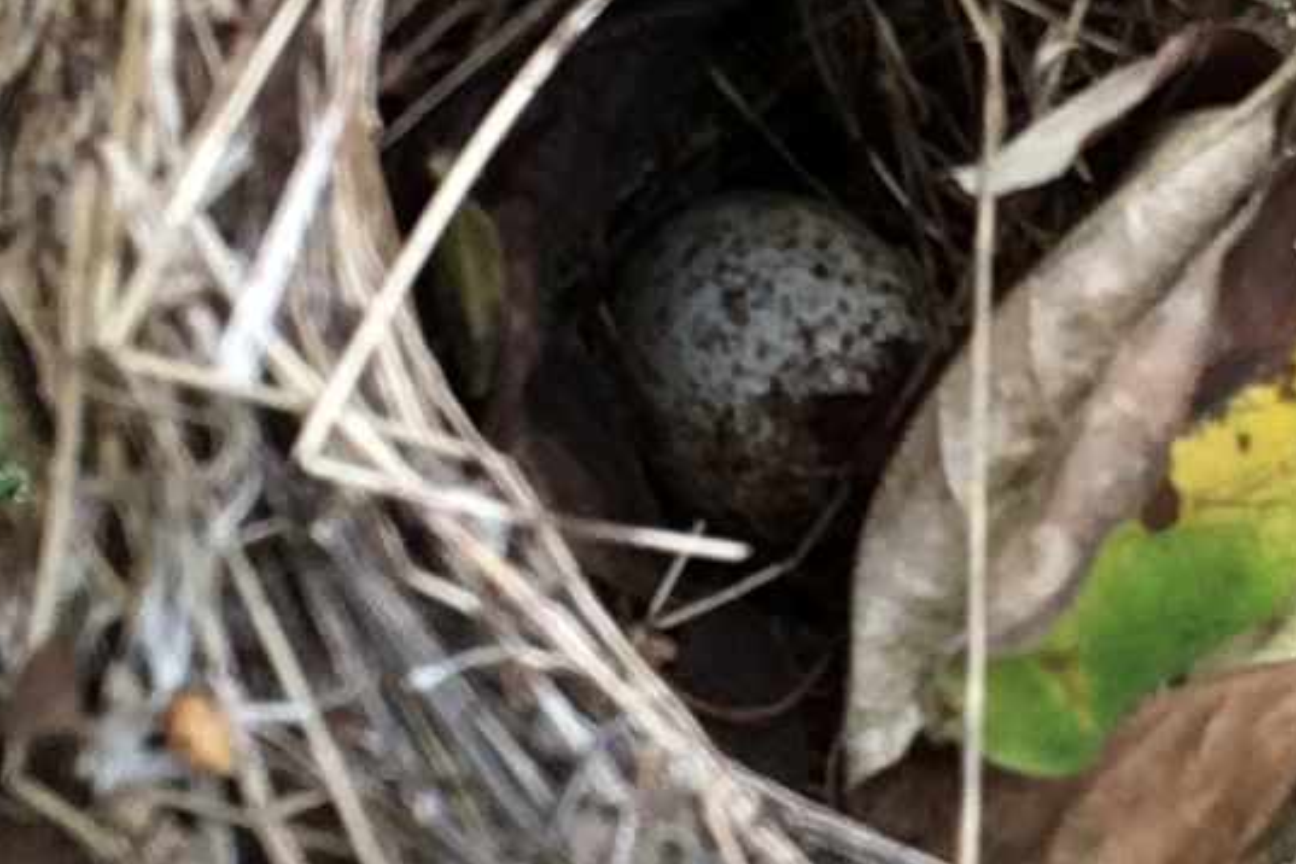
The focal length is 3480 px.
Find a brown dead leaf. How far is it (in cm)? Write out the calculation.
Location: (1041, 425)
Opposite edges: (843, 742), (1256, 97)
Apparent span = √((1256 − 843)² + (742 − 97)²) = 766 px
Real span ≈ 3.9 cm
Distance from the camera = focal length × real span / apparent span = 3480 × 3.9 / 766 = 17.7 cm
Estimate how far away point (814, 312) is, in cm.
18.8
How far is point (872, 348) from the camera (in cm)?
18.9
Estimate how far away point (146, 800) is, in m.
0.133
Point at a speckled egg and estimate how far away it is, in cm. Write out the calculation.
Location: (768, 355)
Opposite edges: (756, 536), (778, 194)
Apparent span = √((778 − 756)² + (536 − 194)²) = 343 px
Real span ≈ 1.9 cm
Distance from the camera = focal length × real span / apparent span = 3480 × 1.9 / 343 = 19.3 cm
